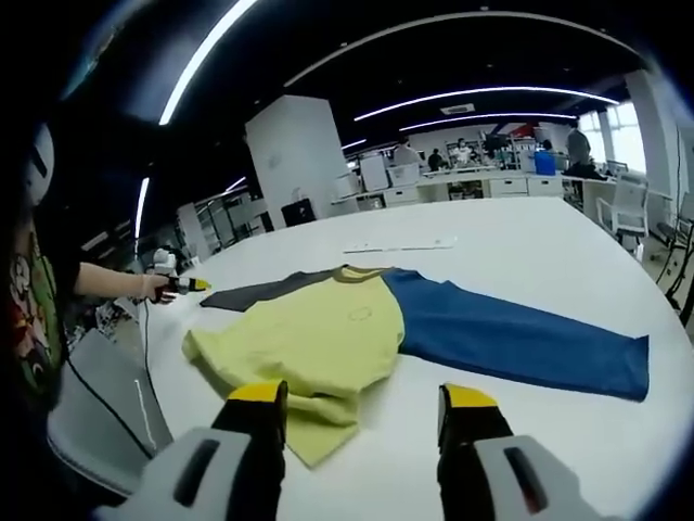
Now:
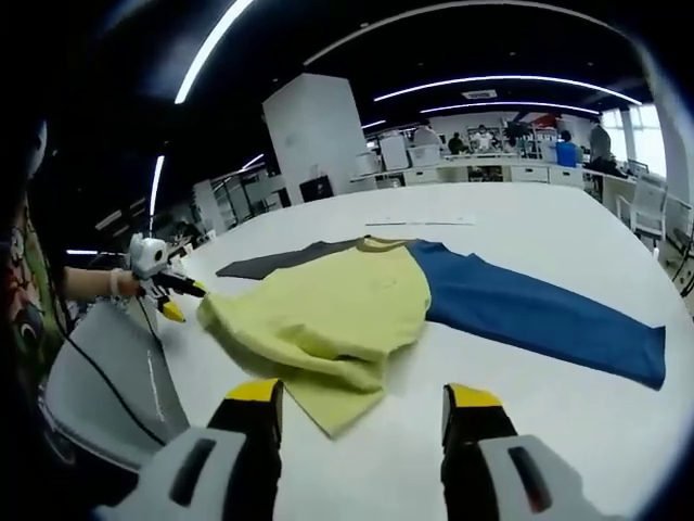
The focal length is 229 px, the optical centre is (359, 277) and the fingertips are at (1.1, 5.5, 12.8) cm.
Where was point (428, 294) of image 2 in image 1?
[402, 326]
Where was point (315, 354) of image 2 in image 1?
[291, 392]
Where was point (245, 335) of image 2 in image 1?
[227, 373]
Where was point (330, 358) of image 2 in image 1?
[305, 396]
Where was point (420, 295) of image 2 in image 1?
[393, 328]
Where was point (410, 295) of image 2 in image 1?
[384, 328]
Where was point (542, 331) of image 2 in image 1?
[517, 357]
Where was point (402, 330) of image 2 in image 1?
[376, 364]
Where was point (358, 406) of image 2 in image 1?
[335, 439]
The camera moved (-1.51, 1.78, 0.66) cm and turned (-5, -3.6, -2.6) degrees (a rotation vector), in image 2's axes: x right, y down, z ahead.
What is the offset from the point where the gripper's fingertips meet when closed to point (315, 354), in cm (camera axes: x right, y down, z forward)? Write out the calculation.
Match in image 1: (291, 392)
Lens distortion: too large to triangulate
Depth ≈ 20.5 cm
Right of the camera ≈ -4.2 cm
Down from the camera ≈ 7.2 cm
Offset = (right, down, depth) - fingertips = (-4.2, 7.2, 20.5) - (1.1, 5.5, 12.8) = (-5.3, 1.7, 7.7) cm
Between the fingers? no
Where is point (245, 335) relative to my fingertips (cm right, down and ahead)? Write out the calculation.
Match in image 1: (227, 373)
Lens distortion: too large to triangulate
Depth ≈ 22.7 cm
Right of the camera ≈ -12.8 cm
Down from the camera ≈ 6.5 cm
Offset = (right, down, depth) - fingertips = (-12.8, 6.5, 22.7) - (1.1, 5.5, 12.8) = (-13.9, 1.0, 9.9) cm
Between the fingers? no
